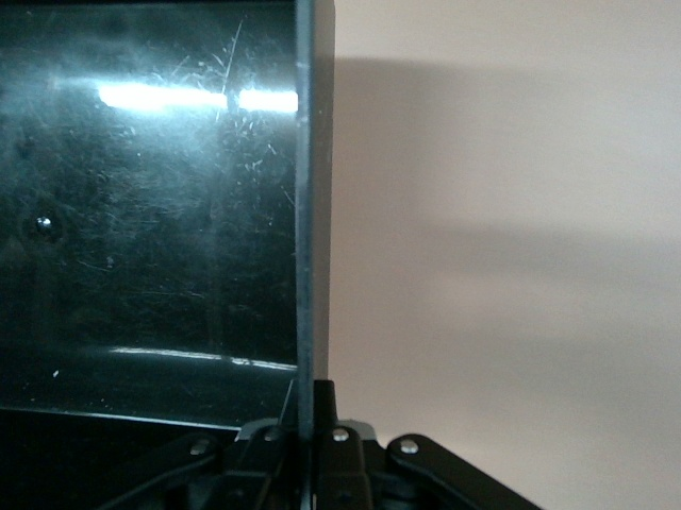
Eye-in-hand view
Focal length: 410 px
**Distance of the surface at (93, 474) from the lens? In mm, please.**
194 mm.

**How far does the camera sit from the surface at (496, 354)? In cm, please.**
28.9 cm.

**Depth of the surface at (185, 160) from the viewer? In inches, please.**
7.8 in.

